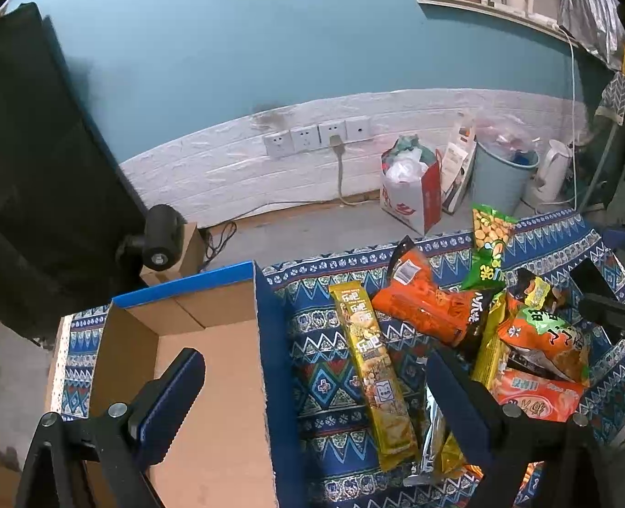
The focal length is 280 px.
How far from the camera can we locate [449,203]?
0.891 meters

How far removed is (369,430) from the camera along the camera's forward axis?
0.831 ft

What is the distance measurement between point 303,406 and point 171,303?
8.16 inches

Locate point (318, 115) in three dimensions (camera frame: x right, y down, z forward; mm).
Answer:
(16, -413, 770)

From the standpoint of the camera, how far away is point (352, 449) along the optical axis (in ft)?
0.784

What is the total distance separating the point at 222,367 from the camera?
337 millimetres

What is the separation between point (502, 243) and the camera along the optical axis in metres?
0.313

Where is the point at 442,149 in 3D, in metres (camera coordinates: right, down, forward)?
(0.461, -0.378, 0.878)

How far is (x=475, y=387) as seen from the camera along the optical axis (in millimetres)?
71

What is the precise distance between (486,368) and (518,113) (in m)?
1.026

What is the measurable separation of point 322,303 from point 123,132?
32.33 inches

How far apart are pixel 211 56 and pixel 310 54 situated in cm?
26.5

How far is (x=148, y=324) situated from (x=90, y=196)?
1.779 ft

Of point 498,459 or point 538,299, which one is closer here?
point 498,459

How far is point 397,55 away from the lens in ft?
2.085

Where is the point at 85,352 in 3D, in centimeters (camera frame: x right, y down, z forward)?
(-43.2, 17.9, 37.9)

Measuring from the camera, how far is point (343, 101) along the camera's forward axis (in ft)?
2.438

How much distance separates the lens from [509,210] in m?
0.840

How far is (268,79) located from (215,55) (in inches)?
6.63

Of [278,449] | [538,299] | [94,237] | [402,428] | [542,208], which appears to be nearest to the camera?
[278,449]

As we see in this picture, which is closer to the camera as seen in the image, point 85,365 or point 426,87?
point 85,365

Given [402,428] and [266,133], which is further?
[266,133]

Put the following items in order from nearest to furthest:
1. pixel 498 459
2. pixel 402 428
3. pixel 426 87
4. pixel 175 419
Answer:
pixel 498 459 → pixel 175 419 → pixel 402 428 → pixel 426 87
